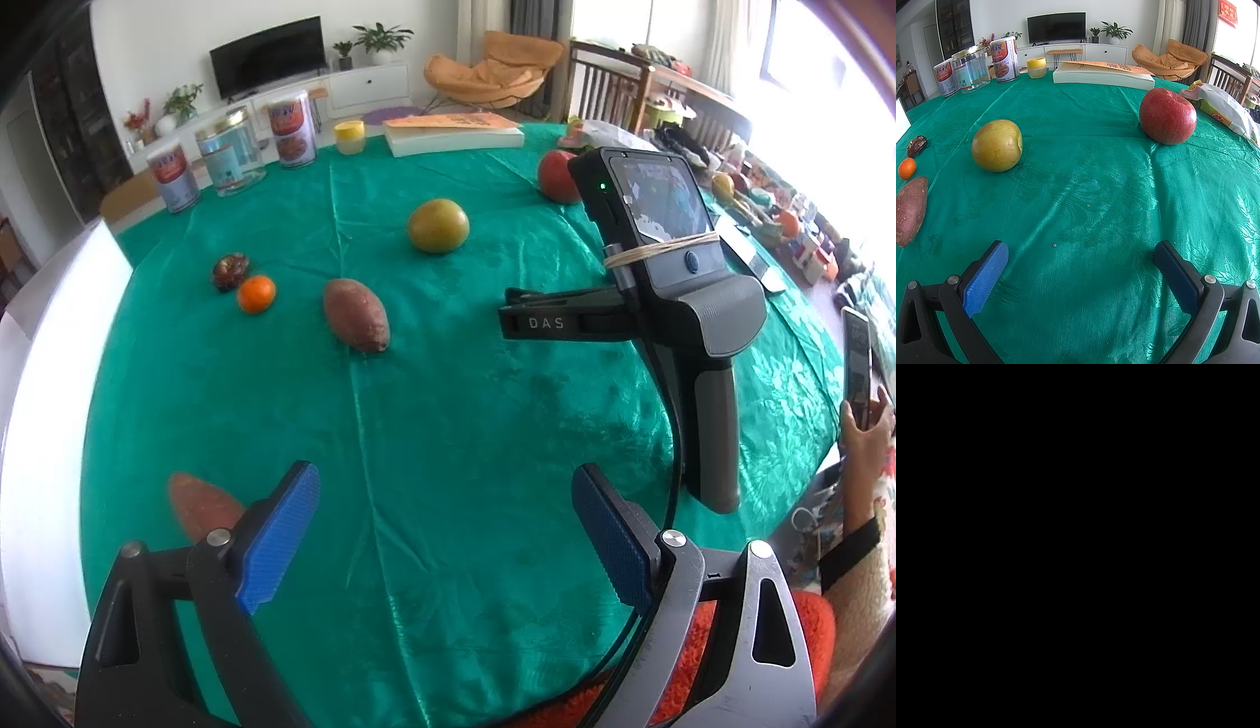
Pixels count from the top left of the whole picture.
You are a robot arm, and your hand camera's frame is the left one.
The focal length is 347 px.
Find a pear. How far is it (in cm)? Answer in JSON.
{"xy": [439, 226], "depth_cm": 27.4}
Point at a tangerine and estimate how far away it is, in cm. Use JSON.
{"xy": [257, 293], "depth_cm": 25.4}
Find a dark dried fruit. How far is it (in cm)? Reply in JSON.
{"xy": [230, 270], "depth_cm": 27.7}
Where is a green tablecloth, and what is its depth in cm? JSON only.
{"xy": [449, 404], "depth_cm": 22.1}
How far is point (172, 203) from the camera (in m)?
0.386
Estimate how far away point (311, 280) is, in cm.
28.8
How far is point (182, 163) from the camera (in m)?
0.356
